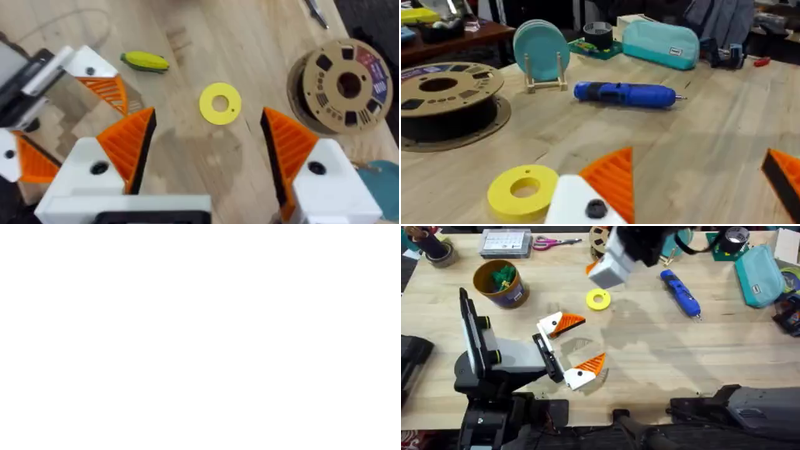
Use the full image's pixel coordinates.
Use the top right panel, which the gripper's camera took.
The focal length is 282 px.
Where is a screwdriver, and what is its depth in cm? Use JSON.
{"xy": [625, 94], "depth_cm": 55.6}
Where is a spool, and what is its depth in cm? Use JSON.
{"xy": [439, 98], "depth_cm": 43.0}
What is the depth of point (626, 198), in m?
0.149
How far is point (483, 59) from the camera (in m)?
2.459
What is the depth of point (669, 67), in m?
0.769
